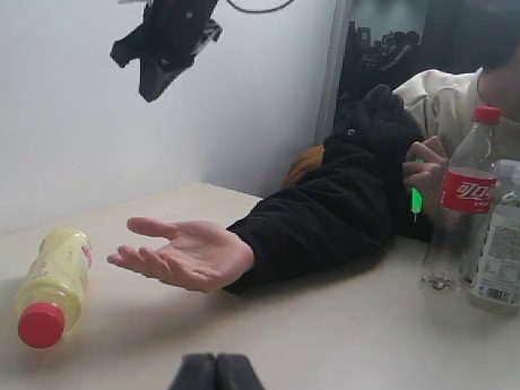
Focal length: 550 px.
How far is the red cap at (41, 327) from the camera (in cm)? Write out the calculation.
Real size ≈ 4.2 cm
Endpoints: (41, 302), (41, 347)
Apparent size = 347 − 302 = 45 px
Depth = focal length × real size / apparent size = 550 × 4.2 / 45 = 51.3 cm
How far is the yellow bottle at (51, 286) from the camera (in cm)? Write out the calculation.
Real size ≈ 6.0 cm
Endpoints: (27, 275), (82, 301)
Apparent size = √((82 − 27)² + (301 − 275)²) = 61 px
Depth = focal length × real size / apparent size = 550 × 6.0 / 61 = 54.1 cm
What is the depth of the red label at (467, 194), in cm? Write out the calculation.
Real size ≈ 4.3 cm
Endpoints: (465, 212), (470, 177)
Apparent size = √((470 − 465)² + (212 − 177)²) = 35 px
Depth = focal length × real size / apparent size = 550 × 4.3 / 35 = 67.6 cm
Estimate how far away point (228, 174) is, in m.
1.253
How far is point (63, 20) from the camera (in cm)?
78.6
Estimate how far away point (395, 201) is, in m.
0.879
